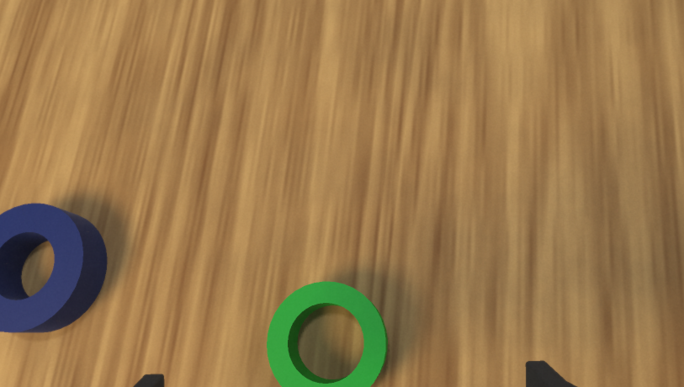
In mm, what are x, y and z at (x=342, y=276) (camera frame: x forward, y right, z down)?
(227, 0, 39)

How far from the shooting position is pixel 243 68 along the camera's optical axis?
0.871 feet

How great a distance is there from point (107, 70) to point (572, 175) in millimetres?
254

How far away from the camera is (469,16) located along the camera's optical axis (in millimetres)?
256

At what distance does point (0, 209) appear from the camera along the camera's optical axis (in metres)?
0.26

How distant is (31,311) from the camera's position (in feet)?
0.73

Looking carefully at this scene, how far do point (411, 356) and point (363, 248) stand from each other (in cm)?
5.2

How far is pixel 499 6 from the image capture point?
0.839 ft

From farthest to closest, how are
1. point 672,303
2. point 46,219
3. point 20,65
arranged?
point 20,65
point 46,219
point 672,303

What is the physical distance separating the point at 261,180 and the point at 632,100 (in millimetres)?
184

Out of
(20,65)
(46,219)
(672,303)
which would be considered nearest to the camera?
(672,303)

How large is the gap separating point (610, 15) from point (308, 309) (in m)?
0.21

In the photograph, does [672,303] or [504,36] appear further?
[504,36]

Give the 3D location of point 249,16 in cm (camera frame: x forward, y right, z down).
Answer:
(27.4, -5.2, -10.0)

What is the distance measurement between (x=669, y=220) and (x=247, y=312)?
19.5 cm

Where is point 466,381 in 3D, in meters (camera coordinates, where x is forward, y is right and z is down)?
(0.208, 0.053, 0.080)

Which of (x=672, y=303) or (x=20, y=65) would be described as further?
(x=20, y=65)

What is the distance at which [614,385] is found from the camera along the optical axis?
20.0 cm

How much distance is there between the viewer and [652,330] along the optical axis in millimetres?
204

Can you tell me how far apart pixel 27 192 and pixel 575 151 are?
0.924 feet

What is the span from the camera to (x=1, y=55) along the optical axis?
290mm

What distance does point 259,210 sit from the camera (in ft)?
0.79
